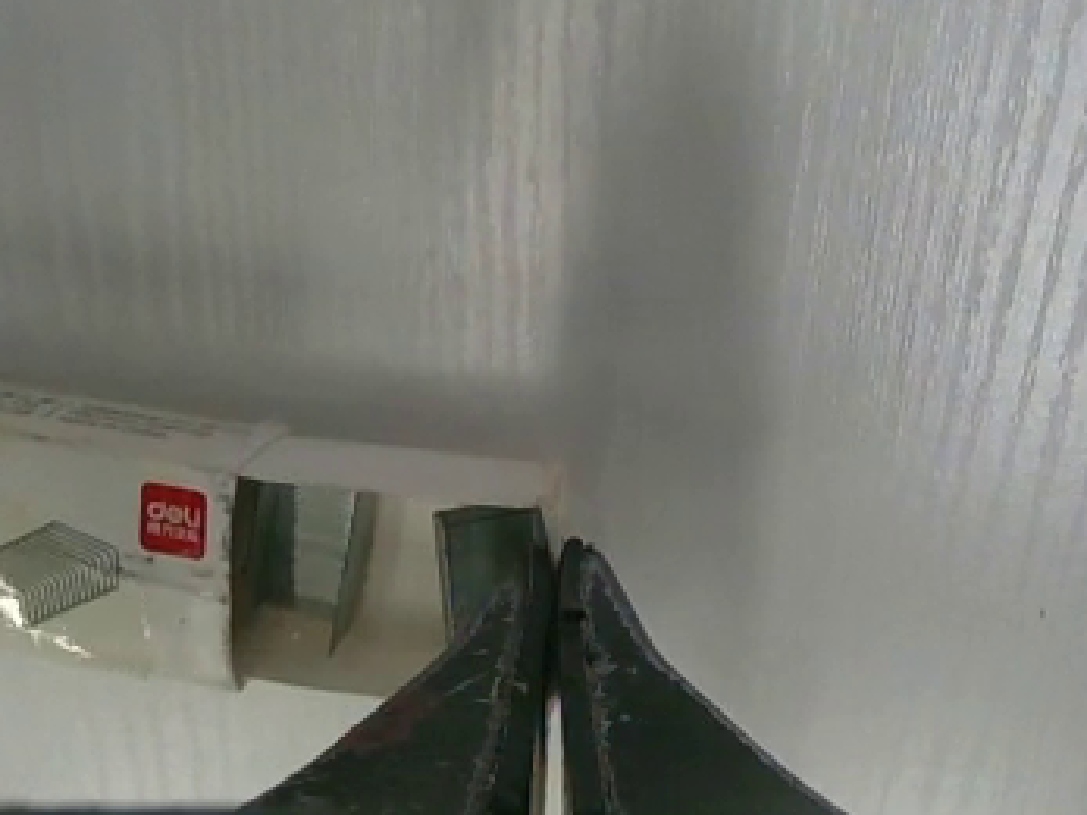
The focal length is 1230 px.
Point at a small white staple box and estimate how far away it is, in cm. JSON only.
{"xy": [64, 525], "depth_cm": 14.7}
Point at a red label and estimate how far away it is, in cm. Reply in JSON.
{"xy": [173, 509], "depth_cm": 14.4}
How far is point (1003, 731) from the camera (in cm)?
16.1
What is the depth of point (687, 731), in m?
0.090
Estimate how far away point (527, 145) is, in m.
0.141
